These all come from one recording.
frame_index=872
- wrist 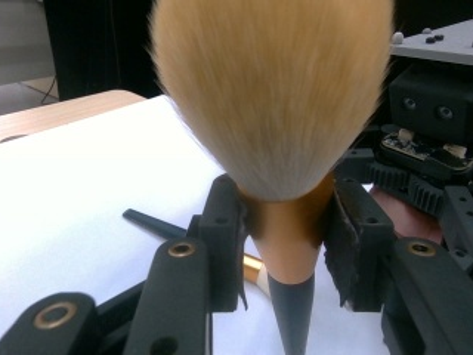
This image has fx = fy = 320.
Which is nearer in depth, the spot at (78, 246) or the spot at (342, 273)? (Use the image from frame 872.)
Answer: the spot at (342, 273)
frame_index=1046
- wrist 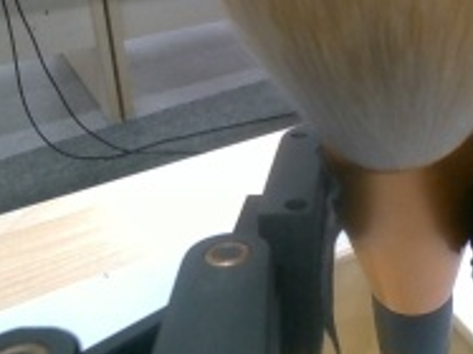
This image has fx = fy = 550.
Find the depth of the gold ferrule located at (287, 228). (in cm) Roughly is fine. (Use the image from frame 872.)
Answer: 9cm
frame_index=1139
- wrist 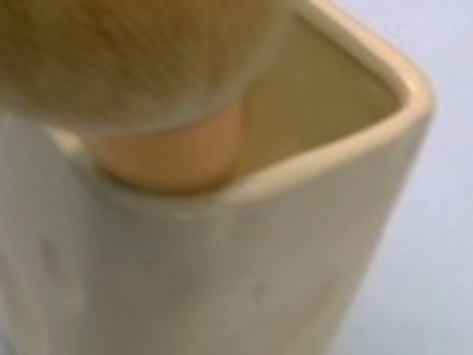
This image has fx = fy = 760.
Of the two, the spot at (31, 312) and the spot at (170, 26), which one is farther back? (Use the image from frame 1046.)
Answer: the spot at (170, 26)
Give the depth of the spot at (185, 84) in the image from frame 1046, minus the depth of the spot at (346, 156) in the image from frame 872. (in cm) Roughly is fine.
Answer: 143cm
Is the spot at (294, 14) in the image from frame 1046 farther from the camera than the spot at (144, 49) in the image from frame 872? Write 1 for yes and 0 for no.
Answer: 0
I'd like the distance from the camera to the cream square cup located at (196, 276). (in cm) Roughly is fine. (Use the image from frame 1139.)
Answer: 14cm
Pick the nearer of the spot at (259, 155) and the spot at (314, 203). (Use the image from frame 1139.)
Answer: the spot at (314, 203)
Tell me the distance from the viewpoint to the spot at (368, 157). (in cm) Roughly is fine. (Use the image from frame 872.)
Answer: 18cm
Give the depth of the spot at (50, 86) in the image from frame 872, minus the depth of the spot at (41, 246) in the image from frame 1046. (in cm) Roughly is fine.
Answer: 139cm
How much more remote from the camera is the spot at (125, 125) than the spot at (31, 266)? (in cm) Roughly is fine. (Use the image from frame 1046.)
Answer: 119cm
